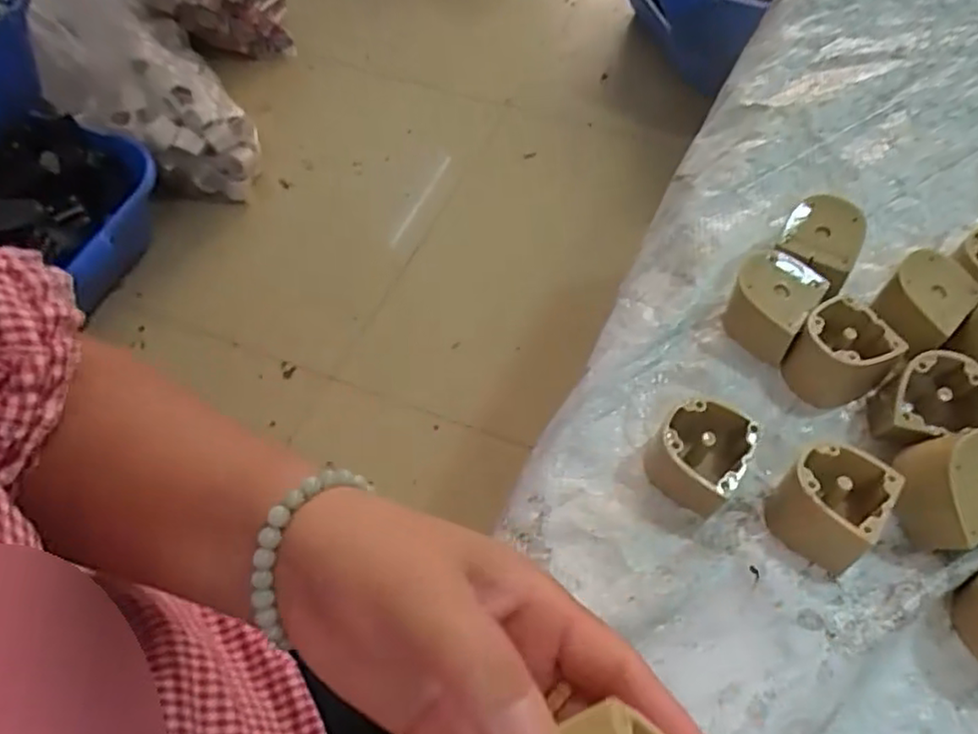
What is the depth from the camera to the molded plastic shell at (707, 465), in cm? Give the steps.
Edge pixels: (731, 407), (670, 499)
True size parallel to the image plane ~ 5.6 cm
Size in the image = sqrt((731 - 670)**2 + (499 - 407)**2) = 110 px
Focal length ~ 660 px
Depth = focal length * true size / size in the image = 660 * 5.6 / 110 = 33.6 cm
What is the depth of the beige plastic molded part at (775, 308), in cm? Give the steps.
Edge pixels: (800, 260), (741, 346)
True size parallel to the image plane ~ 6.1 cm
Size in the image = sqrt((800 - 741)**2 + (346 - 260)**2) = 104 px
Depth = focal length * true size / size in the image = 660 * 6.1 / 104 = 38.7 cm
